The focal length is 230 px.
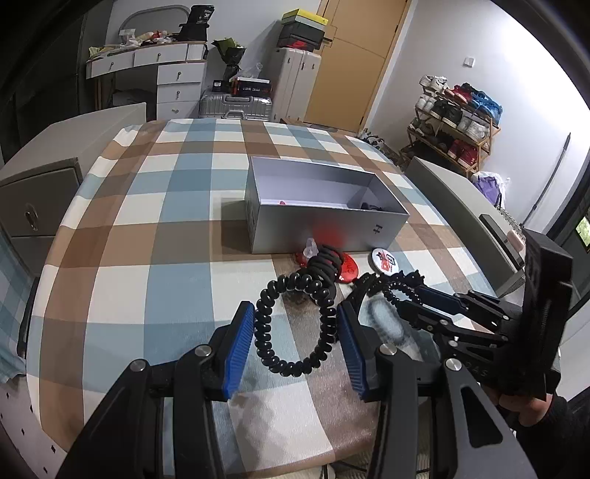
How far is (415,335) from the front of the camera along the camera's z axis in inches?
8.29

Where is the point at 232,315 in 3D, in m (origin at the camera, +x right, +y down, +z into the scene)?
(-0.054, 0.054, 0.183)

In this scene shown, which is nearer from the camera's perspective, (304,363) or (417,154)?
(304,363)

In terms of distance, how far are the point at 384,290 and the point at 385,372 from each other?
179 mm

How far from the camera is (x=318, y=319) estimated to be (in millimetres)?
201

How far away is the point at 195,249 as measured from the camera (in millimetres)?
218

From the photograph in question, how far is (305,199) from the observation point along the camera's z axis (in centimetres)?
31.3

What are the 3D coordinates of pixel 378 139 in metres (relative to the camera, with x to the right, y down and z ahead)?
(0.809, -1.096, 1.908)

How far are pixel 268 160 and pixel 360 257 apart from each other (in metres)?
0.161

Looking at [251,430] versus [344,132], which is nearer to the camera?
[251,430]

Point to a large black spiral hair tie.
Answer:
[295,323]

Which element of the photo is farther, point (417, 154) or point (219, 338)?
point (417, 154)

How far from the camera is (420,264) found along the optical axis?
29.4 centimetres

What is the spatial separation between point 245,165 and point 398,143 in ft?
6.998

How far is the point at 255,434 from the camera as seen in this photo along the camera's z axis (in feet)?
0.398

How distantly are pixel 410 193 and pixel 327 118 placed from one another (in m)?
2.107

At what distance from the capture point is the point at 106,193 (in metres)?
0.236

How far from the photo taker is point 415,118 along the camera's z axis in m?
1.394
